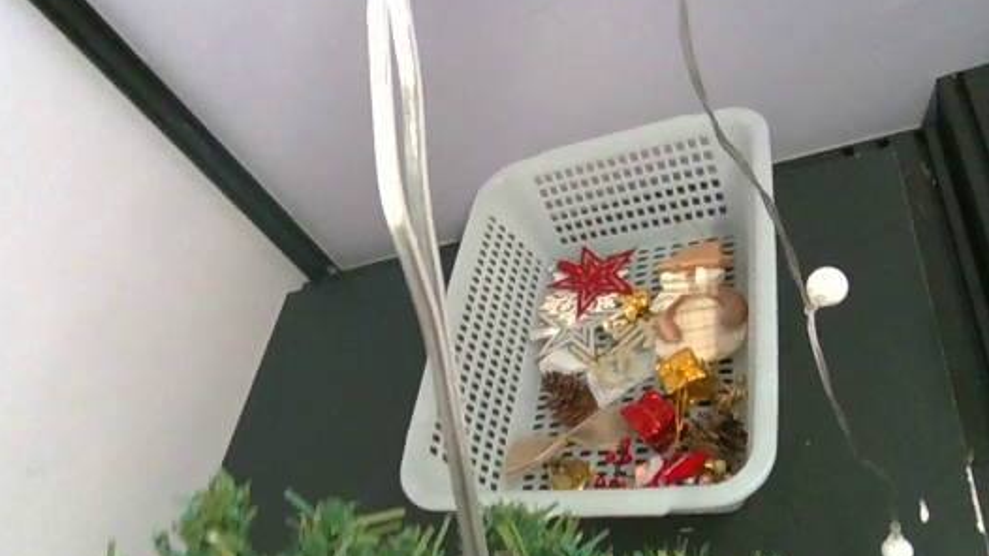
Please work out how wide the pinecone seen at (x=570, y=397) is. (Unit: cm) 3.7 cm
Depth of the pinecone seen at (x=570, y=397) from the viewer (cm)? 60.0 cm
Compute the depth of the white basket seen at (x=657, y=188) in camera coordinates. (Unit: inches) 26.3 in
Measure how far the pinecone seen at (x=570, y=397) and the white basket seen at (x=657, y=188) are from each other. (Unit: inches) 8.4 in
